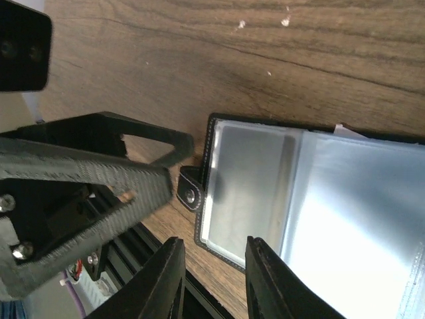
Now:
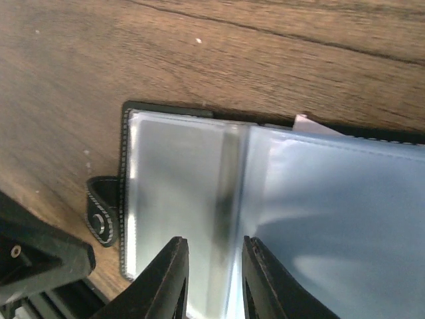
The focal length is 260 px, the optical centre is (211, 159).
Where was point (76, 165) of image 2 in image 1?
hidden
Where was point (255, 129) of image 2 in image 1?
[306, 133]
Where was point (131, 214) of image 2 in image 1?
[209, 194]
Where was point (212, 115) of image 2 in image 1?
[276, 124]
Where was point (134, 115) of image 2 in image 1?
[218, 122]
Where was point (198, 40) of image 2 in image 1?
[269, 73]
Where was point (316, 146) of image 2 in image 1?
[348, 144]
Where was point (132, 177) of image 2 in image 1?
[213, 166]
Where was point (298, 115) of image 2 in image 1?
[337, 125]
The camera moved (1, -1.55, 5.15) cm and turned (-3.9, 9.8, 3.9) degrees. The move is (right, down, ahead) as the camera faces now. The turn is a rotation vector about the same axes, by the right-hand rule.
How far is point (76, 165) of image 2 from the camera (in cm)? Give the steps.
Match in image 1: hidden, so can't triangulate
Estimated depth ≈ 17.2 cm
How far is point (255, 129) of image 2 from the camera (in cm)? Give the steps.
Match in image 1: (306, 133)
Lens distortion: small
Without the rotation = (306, 133) rotated by (3.9, -9.8, -3.9) degrees = (256, 112)
Disparity in y = 112 − 129 = -17 px
Pixels from centre = 112 − 159 = -47 px
Depth = (focal length × move down − pixels from centre × move ahead) ÷ disparity = (260 × (-1.55) − (-47) × 5.15) ÷ (-17) = (-403 − (-242.05)) ÷ (-17) = -160.95 ÷ (-17) = 9.5 cm
